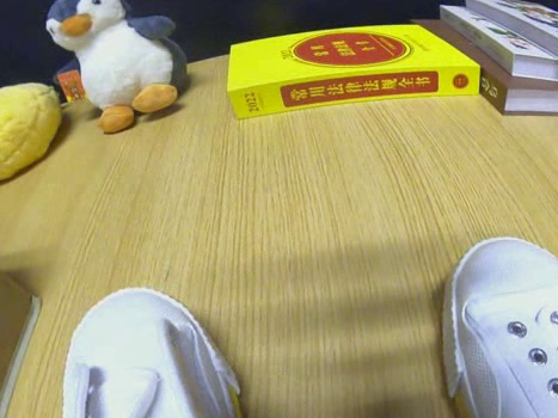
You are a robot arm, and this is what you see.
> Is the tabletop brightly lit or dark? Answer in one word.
Bright
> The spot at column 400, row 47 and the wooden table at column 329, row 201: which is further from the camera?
The spot at column 400, row 47.
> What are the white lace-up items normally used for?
Wearing on the feet.
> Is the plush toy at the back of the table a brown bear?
No, it's a penguin.
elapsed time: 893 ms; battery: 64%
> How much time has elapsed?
893 ms
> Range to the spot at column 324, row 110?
39.1 cm.
